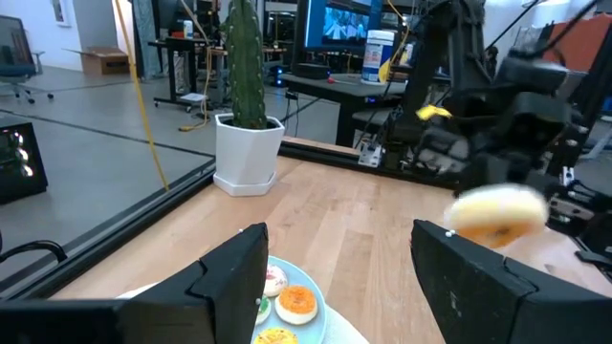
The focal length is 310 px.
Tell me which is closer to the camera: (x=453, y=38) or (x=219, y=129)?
(x=453, y=38)

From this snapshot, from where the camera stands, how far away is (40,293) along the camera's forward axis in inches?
13.69

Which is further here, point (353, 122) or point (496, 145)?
point (353, 122)

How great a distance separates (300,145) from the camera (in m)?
0.893

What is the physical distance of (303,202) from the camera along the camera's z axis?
0.623 m

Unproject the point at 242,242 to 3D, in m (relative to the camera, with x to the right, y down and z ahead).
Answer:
(-0.019, 0.019, 0.087)

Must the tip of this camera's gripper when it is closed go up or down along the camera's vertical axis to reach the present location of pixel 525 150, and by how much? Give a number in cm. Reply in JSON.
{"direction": "up", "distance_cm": 4.4}

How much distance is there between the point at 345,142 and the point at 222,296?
1.161 metres

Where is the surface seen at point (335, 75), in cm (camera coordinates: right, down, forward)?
(12.3, -46.7, 144.5)

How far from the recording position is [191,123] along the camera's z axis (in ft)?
12.341

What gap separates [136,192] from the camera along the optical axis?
2177 mm

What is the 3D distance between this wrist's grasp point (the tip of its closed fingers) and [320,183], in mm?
603

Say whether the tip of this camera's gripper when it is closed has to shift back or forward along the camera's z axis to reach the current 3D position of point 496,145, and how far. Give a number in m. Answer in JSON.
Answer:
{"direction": "forward", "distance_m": 0.212}

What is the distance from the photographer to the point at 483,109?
1.199ft

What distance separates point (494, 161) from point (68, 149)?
11.023ft

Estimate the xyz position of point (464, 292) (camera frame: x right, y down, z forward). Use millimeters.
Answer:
(38, 29, 75)

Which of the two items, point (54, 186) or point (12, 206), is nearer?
point (12, 206)

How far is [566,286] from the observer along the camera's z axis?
0.200 feet

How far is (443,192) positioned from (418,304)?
397 millimetres

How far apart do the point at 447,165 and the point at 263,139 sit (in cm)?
33.4

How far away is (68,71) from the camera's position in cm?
533.4

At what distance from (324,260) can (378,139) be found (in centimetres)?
48.6

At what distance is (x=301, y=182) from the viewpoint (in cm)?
70.2

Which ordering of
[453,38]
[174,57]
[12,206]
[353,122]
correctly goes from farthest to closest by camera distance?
[174,57] → [12,206] → [353,122] → [453,38]

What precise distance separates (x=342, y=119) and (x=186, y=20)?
3798 millimetres

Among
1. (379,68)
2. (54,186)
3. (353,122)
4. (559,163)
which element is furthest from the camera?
(54,186)

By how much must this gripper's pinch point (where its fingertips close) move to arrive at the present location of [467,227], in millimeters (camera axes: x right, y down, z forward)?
(125, 26, 154)
